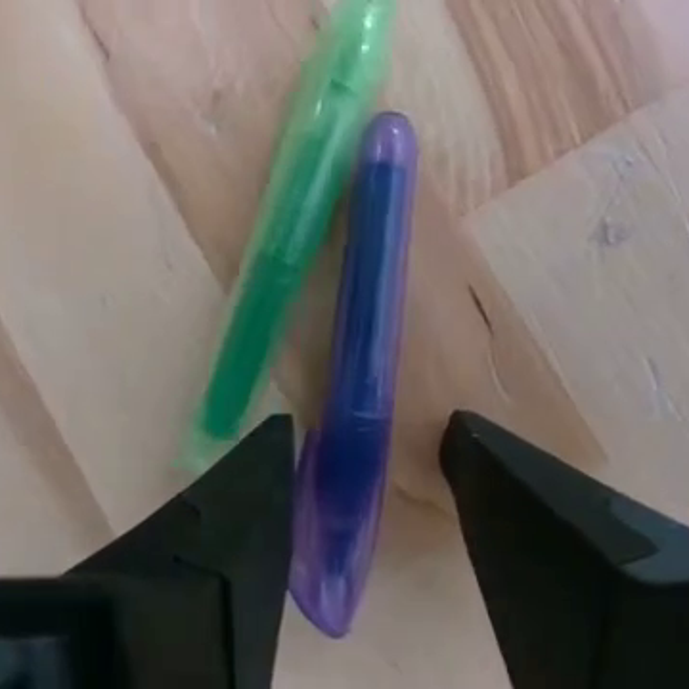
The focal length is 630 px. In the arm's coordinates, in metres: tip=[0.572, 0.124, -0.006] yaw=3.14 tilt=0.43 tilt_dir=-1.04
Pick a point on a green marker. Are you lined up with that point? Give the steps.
Green marker: pixel (345, 66)
Going straight down, the gripper lands at: (387, 447)
Offset right in the picture ~ -0.005 m
Offset up in the picture ~ 0.063 m
Picture right, in the arm's axes = (cos(yaw), sin(yaw)) = (cos(3.14), sin(3.14)) = (-1.000, 0.002)
Picture up, in the arm's axes = (-sin(yaw), cos(yaw)) = (-0.002, -1.000)
Move = offset right * picture right + offset up * picture up = -0.005 * (-1.000, 0.002) + 0.063 * (-0.002, -1.000) = (0.005, -0.063) m
New position = tip + move = (0.572, 0.124) + (0.005, -0.063) = (0.577, 0.061) m
Length of the move = sqrt(0.005**2 + (-0.063)**2) = 0.063 m
Lined up (within 0.02 m)? 0.063 >= 0.02, so no
